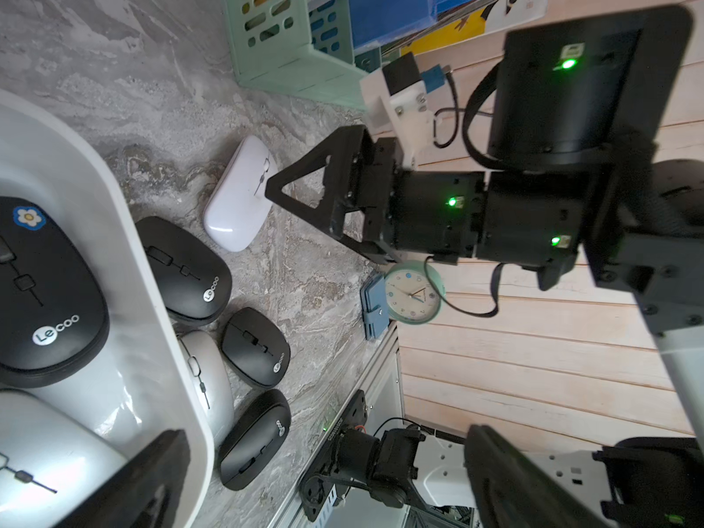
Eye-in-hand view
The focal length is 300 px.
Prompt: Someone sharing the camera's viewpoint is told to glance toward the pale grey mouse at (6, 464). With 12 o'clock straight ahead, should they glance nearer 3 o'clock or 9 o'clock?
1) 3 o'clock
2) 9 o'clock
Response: 2) 9 o'clock

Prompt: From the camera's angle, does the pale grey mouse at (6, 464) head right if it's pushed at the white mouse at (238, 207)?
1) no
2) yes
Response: 2) yes

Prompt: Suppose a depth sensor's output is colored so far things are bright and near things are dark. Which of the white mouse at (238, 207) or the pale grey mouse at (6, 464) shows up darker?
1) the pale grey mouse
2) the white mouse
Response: 1) the pale grey mouse

